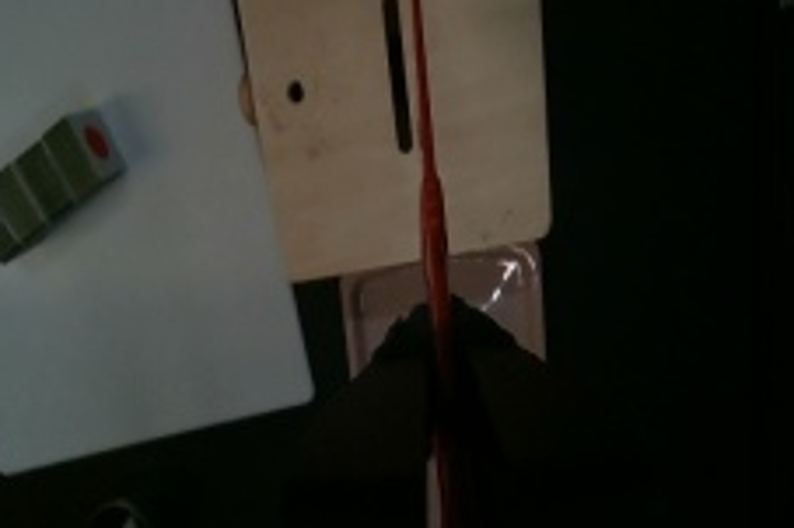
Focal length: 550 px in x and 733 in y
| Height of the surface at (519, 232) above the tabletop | 10 cm |
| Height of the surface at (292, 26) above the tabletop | 10 cm |
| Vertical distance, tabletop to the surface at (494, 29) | 10 cm |
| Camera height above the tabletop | 39 cm |
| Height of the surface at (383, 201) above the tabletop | 10 cm |
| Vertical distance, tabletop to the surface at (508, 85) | 10 cm |
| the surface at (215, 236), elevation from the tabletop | 0 cm |
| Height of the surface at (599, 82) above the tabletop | 0 cm |
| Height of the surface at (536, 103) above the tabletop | 10 cm |
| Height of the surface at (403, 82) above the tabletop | 10 cm |
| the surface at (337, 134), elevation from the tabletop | 10 cm |
